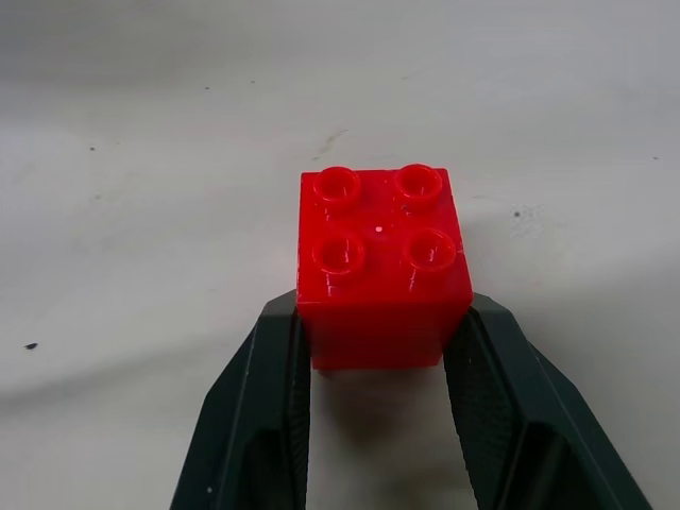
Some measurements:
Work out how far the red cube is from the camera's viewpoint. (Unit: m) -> I'd say 0.076 m.
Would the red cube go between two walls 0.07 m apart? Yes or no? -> Yes
